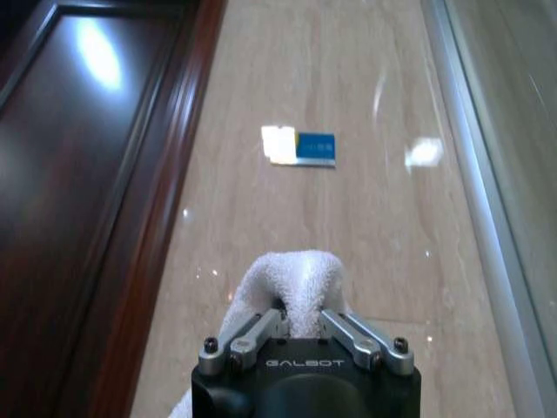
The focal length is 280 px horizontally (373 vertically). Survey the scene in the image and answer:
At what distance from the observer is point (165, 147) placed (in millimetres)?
531

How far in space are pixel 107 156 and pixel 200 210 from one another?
33.6 centimetres

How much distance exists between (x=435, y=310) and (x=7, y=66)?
3.859 ft

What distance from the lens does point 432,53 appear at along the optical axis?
0.629m

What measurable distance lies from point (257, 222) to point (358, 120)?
0.259m

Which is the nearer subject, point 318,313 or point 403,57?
point 318,313

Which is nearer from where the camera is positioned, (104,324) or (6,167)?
(104,324)

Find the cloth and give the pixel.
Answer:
[291,282]

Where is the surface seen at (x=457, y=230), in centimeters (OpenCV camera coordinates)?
(29.1, 2.0, 46.0)

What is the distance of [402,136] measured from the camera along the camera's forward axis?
543 millimetres

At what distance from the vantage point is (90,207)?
61.3 cm

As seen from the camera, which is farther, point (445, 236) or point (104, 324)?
point (104, 324)

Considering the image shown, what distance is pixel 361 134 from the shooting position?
0.551 meters

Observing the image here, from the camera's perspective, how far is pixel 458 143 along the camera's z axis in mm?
521

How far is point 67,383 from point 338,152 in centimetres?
57.6

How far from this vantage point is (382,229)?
0.470m

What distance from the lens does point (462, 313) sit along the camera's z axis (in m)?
0.408

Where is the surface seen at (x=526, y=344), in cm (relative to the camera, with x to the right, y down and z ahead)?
(32.9, 13.1, 37.1)
